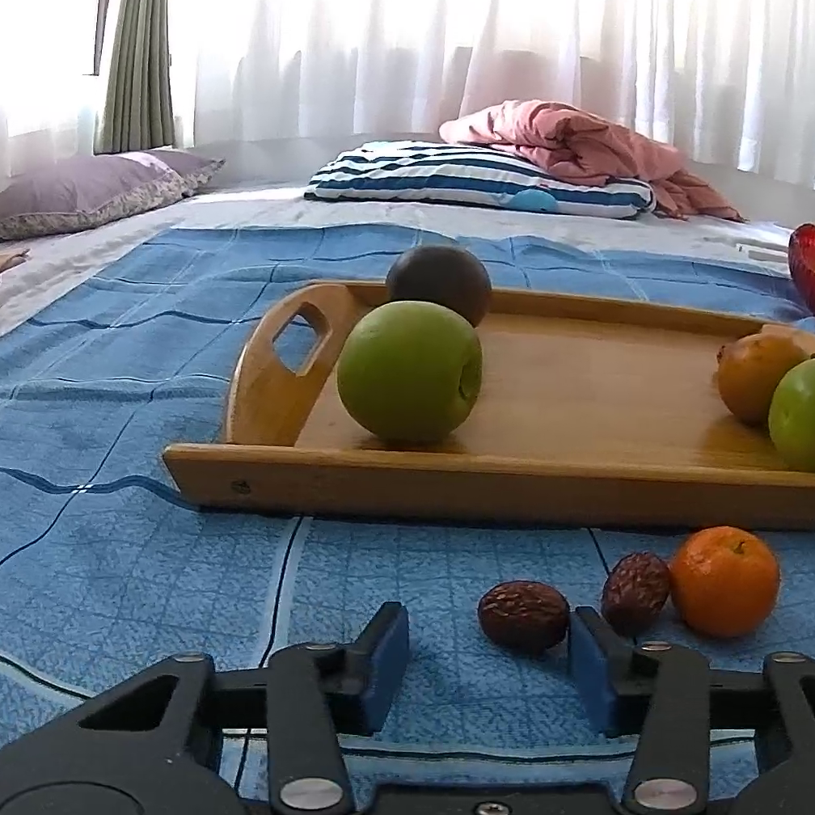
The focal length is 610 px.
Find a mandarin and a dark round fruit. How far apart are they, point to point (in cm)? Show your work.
Mandarin: at (724, 580), depth ~ 17.0 cm
Dark round fruit: at (437, 284), depth ~ 32.9 cm
Gap across the image ~ 17.1 cm
Depth gap = 32.9 - 17.0 = 15.9 cm
Total distance = sqrt(gap across the image**2 + depth gap**2) = sqrt(17.1**2 + 15.9**2) = 23.3 cm
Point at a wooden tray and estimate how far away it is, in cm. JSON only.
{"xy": [593, 376], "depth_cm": 33.9}
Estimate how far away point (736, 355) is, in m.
0.289
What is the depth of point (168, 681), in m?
0.082
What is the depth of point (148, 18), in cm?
106.8
